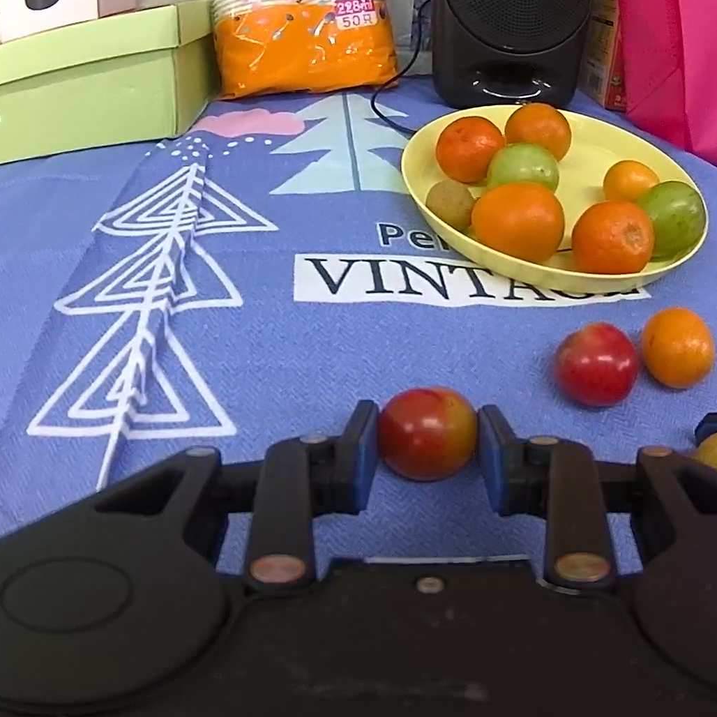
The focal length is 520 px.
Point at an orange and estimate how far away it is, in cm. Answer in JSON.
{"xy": [515, 219], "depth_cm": 23.3}
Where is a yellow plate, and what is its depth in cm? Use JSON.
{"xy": [600, 144], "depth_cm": 35.1}
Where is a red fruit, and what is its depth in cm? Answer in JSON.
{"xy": [429, 427], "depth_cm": 13.9}
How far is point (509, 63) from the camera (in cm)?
37.9
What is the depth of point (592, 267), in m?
0.237
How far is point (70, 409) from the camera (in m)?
0.154
